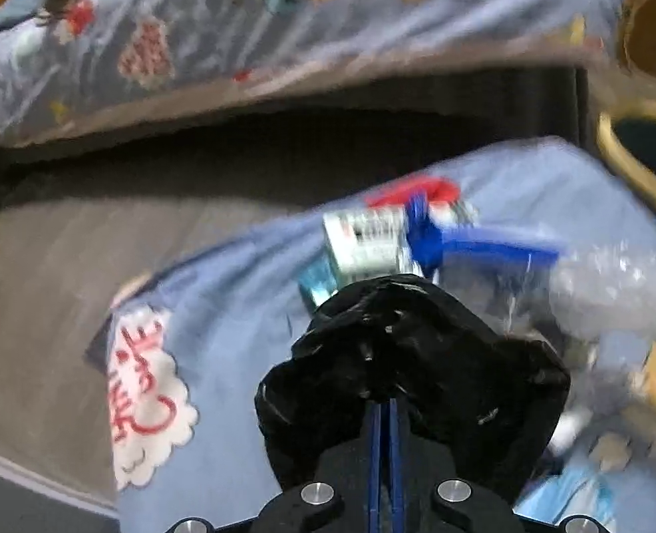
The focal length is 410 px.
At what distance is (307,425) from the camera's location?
0.13 m

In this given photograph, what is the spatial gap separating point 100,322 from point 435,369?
0.72 m

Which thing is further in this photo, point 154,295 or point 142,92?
point 142,92

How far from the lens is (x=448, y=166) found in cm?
39.0

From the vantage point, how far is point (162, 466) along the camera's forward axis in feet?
0.79

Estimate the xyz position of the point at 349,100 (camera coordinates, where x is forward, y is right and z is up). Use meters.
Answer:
(0.677, 0.030, 0.291)

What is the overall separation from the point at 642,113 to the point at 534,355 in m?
0.53

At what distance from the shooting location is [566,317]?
0.615ft

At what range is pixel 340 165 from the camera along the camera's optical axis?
2.705ft

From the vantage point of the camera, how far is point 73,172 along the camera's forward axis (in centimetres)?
109.2

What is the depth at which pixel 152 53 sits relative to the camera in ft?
2.25

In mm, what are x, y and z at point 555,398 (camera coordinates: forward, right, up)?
(118, 76, -44)

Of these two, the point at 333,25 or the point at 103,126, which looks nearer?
the point at 333,25

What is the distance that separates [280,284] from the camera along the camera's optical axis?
1.083 ft

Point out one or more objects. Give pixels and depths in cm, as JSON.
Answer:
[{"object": "blue cartoon-print cloth", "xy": [253, 297], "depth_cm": 32.6}]

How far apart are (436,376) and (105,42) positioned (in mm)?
948

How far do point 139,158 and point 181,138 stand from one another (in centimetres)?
12.9

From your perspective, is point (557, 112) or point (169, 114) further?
point (169, 114)
